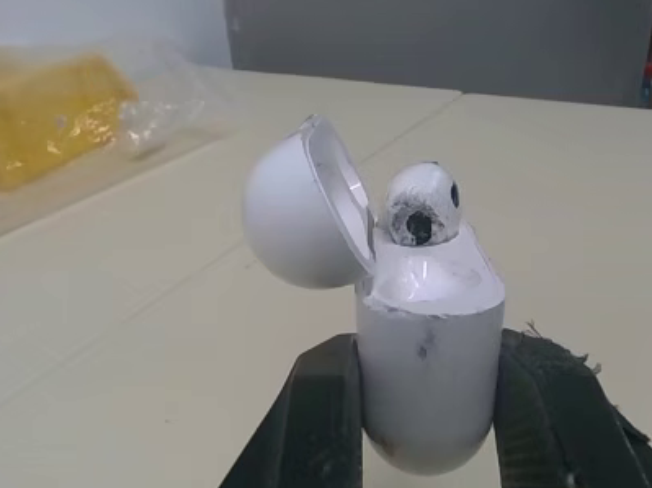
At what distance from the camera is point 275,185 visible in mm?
81

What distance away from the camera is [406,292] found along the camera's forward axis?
0.256ft

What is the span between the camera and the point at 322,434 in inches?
2.66

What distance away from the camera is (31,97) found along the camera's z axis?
498 millimetres

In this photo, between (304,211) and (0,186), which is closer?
(304,211)

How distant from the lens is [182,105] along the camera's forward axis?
1.919 feet

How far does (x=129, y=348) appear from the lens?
0.291 m

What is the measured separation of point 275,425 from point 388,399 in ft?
0.057

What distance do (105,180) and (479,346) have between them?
45.3 centimetres

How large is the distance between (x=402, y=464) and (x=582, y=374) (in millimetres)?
28

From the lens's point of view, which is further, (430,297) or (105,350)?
(105,350)

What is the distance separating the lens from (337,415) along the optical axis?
0.229 ft

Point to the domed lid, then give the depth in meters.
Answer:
[301,206], 0.079 meters

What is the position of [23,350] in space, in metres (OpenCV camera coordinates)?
(-0.138, 0.049, 0.299)

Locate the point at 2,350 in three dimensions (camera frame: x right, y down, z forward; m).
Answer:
(-0.149, 0.049, 0.301)

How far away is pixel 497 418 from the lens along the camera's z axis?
0.085 m

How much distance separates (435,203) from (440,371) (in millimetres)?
21

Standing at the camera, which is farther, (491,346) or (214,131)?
(214,131)
